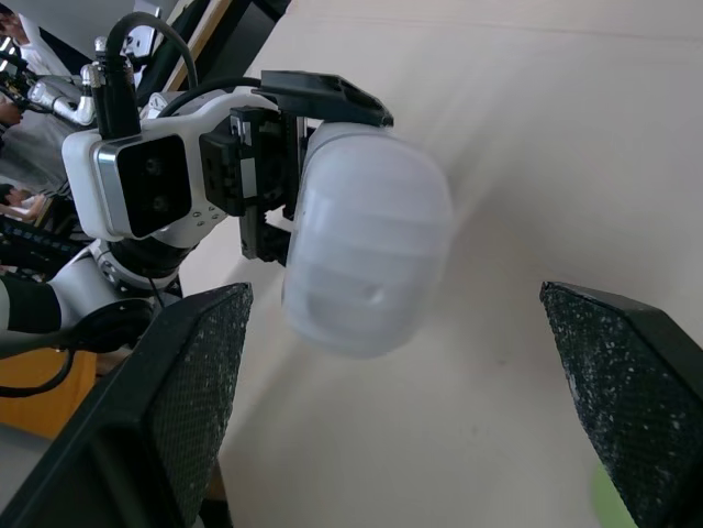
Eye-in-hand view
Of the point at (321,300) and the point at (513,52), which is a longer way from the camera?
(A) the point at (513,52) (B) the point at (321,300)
A

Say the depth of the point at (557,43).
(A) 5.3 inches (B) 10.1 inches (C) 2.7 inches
B

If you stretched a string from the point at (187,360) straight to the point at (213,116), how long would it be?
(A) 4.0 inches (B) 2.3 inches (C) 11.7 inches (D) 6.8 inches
D

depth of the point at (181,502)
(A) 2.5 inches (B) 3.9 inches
A

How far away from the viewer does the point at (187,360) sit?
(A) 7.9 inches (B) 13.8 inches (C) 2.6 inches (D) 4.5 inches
C

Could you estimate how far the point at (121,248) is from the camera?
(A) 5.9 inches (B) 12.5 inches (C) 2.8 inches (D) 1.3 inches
B

